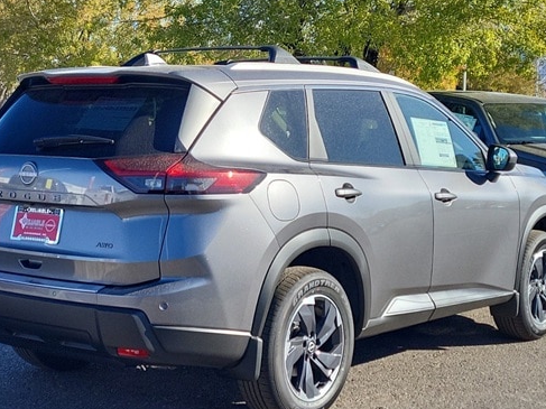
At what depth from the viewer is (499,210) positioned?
19.6 ft

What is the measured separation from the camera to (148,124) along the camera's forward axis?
4.23 m

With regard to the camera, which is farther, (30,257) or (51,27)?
(51,27)

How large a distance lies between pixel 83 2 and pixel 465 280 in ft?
88.8

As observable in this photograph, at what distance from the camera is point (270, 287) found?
14.0 feet

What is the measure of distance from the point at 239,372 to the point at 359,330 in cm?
102

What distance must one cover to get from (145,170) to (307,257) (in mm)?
1168

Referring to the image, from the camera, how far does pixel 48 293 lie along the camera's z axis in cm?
414

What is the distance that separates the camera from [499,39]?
45.1ft

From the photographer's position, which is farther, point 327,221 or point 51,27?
point 51,27

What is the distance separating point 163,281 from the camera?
158 inches

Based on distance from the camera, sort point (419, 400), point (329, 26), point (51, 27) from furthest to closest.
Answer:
point (51, 27) → point (329, 26) → point (419, 400)

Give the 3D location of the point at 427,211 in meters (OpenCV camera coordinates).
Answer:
(0.94, 0.04, 5.32)

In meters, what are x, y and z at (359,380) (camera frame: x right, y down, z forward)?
(0.54, 1.10, 5.43)

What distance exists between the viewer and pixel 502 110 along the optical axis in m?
10.5

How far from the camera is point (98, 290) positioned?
13.3 feet

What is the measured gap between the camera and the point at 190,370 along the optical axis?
17.0 feet

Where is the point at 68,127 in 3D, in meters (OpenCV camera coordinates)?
(-1.04, -0.40, 4.45)

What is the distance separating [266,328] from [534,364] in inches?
94.6

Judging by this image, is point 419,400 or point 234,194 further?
point 419,400

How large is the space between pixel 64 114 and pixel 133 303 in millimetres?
1160

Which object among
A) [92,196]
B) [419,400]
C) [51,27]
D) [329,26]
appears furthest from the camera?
[51,27]

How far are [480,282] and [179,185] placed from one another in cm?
266
